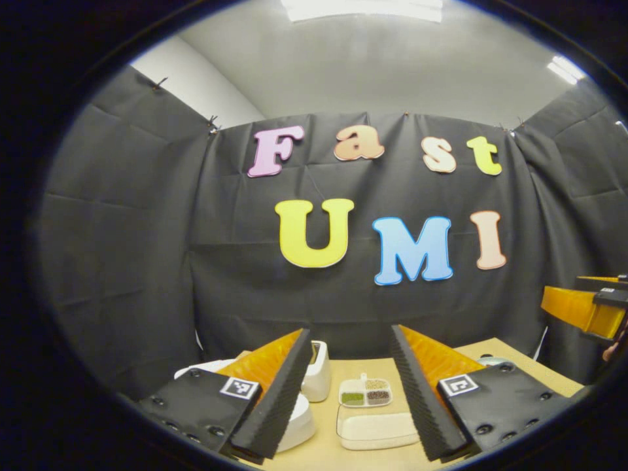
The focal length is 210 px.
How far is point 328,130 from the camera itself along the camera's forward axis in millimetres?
1050

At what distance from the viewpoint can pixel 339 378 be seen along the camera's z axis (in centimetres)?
64.2

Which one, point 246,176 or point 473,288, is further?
point 246,176

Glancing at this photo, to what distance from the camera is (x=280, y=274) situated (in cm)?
97.6

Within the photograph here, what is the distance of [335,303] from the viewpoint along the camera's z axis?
3.012 feet

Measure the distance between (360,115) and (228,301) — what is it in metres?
1.389

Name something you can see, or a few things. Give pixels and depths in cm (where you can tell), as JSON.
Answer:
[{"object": "white lidded box", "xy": [377, 430]}, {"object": "white rice cooker", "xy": [300, 418]}, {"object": "wooden table", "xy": [346, 373], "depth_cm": 67.7}]

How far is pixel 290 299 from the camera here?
956mm

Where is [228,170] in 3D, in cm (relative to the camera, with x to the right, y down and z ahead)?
(-51.5, -43.0, 111.0)

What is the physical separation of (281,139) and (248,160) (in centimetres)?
23.7

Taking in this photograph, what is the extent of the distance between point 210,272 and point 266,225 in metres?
0.434

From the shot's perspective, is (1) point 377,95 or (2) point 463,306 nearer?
(2) point 463,306

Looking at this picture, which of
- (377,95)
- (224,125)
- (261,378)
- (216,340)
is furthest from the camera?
(377,95)

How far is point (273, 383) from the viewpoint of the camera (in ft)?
0.275

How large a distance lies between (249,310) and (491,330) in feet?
4.319

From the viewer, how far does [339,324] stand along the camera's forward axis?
0.903m

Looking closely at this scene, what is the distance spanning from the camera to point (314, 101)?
2.170 m

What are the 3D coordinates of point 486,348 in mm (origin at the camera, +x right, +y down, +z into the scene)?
(779, 612, 584)
